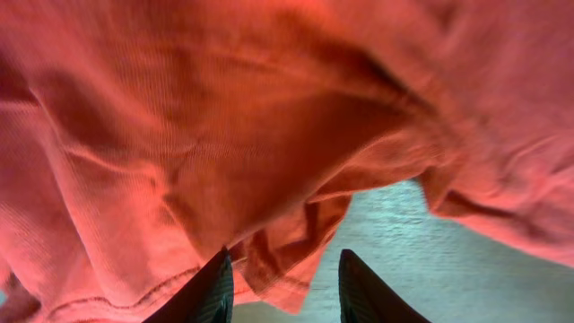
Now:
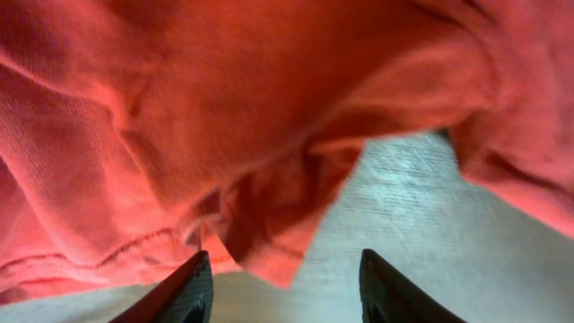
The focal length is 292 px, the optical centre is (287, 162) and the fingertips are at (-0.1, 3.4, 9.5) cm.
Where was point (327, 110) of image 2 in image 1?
[320, 176]
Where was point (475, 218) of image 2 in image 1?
[451, 243]
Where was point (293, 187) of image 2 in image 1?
[299, 230]
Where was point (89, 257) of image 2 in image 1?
[128, 299]
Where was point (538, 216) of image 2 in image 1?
[499, 239]
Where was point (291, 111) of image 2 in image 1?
[294, 178]
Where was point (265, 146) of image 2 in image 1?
[276, 203]
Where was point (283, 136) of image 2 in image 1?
[289, 196]
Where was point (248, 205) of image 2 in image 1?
[264, 247]
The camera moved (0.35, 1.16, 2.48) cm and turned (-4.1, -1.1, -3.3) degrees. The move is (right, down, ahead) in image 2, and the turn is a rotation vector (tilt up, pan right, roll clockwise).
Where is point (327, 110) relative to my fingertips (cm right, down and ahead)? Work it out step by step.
In image 1: (320, 176)
Lens distortion: small
With the camera's turn undone = (320, 176) rotated by (4.1, 1.1, 3.3) degrees = (325, 157)
Parallax in y = 157 - 110 = 47 px
Pixels from centre = 157 - 162 = -5 px
Depth = (focal length * move down - pixels from centre * move ahead) / parallax = (292 * 1.16 - (-5) * 2.48) / 47 = (338.72 - (-12.4)) / 47 = 351.12 / 47 = 7.5 cm
Right of the camera = (x - centre x) * depth / focal length = (327 - 287) * 7.5 / 292 = 1.0 cm
Down from the camera = (y - centre y) * depth / focal length = (110 - 162) * 7.5 / 292 = -1.3 cm
From the fingertips = (right, down, depth) - fingertips = (1.0, -1.3, 7.5) - (-0.1, 3.4, 9.5) = (1.1, -4.7, -2.0) cm
Between the fingers? no
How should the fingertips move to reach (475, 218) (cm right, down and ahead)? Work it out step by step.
In image 1: (451, 243)
Lens distortion: small
With the camera's turn undone = (451, 243) rotated by (4.1, 1.1, 3.3) degrees = (451, 231)
Parallax in x = 451 - 475 = -24 px
Pixels from centre = 451 - 287 = 164 px
Depth = (focal length * move right - pixels from centre * move ahead) / parallax = (292 * 0.35 - 164 * 2.48) / (-24) = (102.2 - 406.72) / (-24) = -304.52 / (-24) = 12.7 cm
Right of the camera = (x - centre x) * depth / focal length = (475 - 287) * 12.7 / 292 = 8.2 cm
Down from the camera = (y - centre y) * depth / focal length = (218 - 162) * 12.7 / 292 = 2.4 cm
From the fingertips = (right, down, depth) - fingertips = (8.2, 2.4, 12.7) - (-0.1, 3.4, 9.5) = (8.3, -1.0, 3.2) cm
Between the fingers? no
